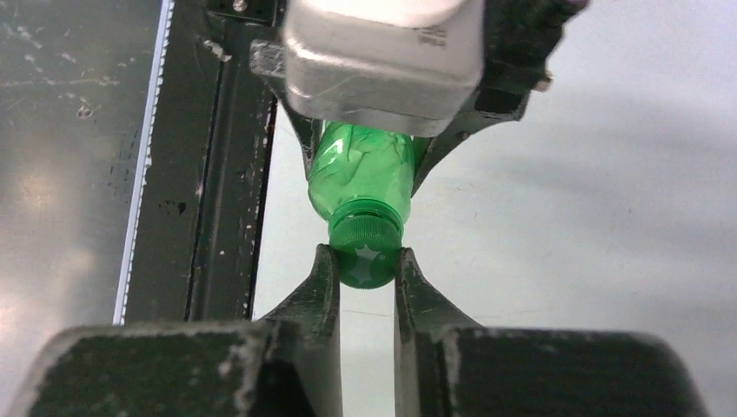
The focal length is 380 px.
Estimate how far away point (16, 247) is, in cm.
36.7
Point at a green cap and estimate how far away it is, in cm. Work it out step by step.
Pixel: (364, 234)
Edges: (357, 214), (380, 286)
Span in pixels = √((380 − 357)² + (286 − 214)²) = 76 px
True span ≈ 2.9 cm
Distance = focal length × true span / span in pixels = 380 × 2.9 / 76 = 14.5 cm
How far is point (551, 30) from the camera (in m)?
0.079
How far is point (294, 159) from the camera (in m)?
0.418
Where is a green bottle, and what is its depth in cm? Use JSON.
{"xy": [361, 173], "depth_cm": 17.5}
